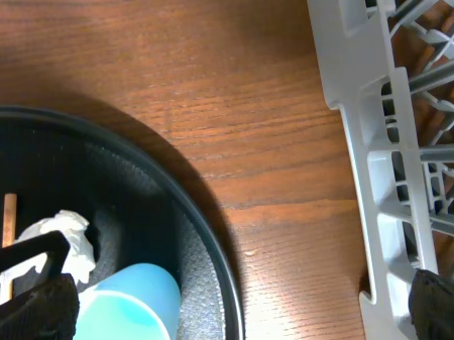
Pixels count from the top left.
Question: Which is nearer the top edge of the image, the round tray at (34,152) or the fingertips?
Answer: the round tray at (34,152)

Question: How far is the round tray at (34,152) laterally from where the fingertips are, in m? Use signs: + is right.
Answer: -0.168

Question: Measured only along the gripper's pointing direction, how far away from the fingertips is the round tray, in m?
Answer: 0.173

